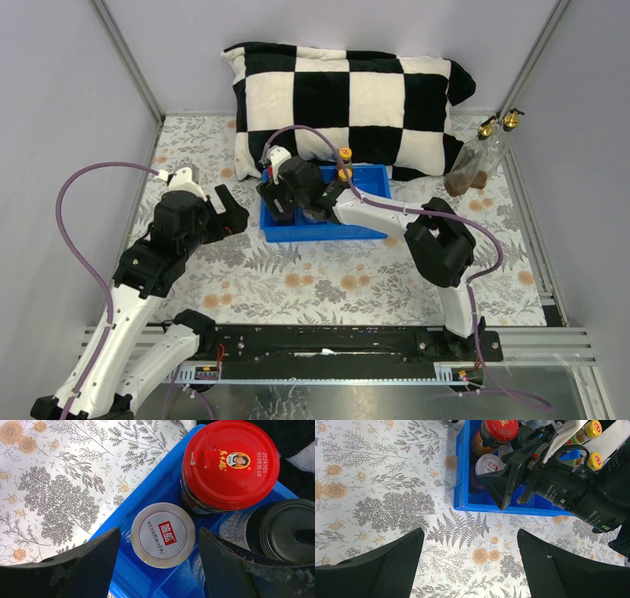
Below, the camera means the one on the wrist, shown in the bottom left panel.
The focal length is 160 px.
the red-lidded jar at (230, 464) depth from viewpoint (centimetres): 11
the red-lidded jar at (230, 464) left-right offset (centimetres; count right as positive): 5
